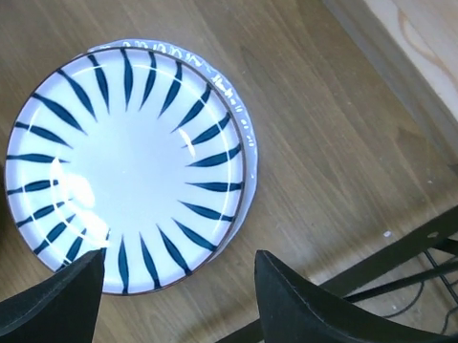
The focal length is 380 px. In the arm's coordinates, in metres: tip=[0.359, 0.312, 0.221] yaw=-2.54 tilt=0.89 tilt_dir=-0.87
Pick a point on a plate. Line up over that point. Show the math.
Plate: at (125, 164)
Spot straight below the gripper: (209, 237)
Gap right in the picture ~ -0.070 m
Gap up in the picture ~ 0.062 m
Picture right, in the arm's axes = (cos(yaw), sin(yaw)) = (cos(-2.54), sin(-2.54)) = (-0.824, -0.566)
Picture up, in the arm's axes = (-sin(yaw), cos(yaw)) = (0.566, -0.824)
Move = gap right * picture right + gap up * picture up = -0.070 * (-0.824, -0.566) + 0.062 * (0.566, -0.824) = (0.093, -0.011) m
Goal = tip + move = (0.359, 0.312) + (0.093, -0.011) = (0.452, 0.301) m
Distance to move = sqrt(0.093**2 + (-0.011)**2) = 0.094 m
Lined up to begin with (within 0.02 m)? 0.094 >= 0.02, so no
